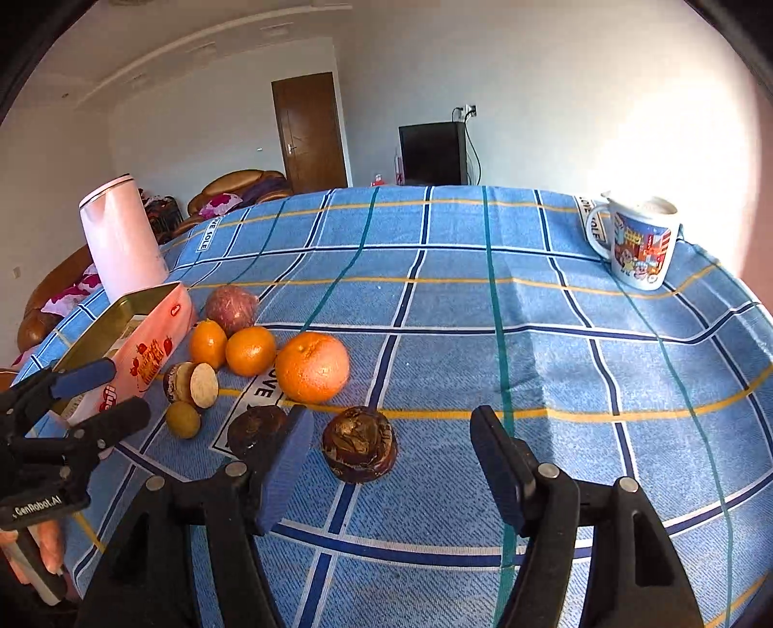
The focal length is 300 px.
Sweeping your eyes left to right across the picture, which one do you see second, the small orange at x=250, y=349 or the printed mug? the printed mug
Suppose the photo is turned upside down. Does the larger orange at x=312, y=365 end up nearer the bottom than the printed mug? no
Pulled directly away from the camera, would the dark brown round fruit at x=358, y=441 lead the way ahead of the printed mug? no
To make the printed mug as far from the camera as the dark brown round fruit at x=358, y=441, which way would the printed mug need to move, away from the camera or toward the camera? toward the camera
If you guide a person facing the camera toward the printed mug by clock directions, with 12 straight ahead, is it closer to 9 o'clock or 3 o'clock? 9 o'clock
Is the small orange at x=250, y=349 most distant from the right or left edge of the photo? right
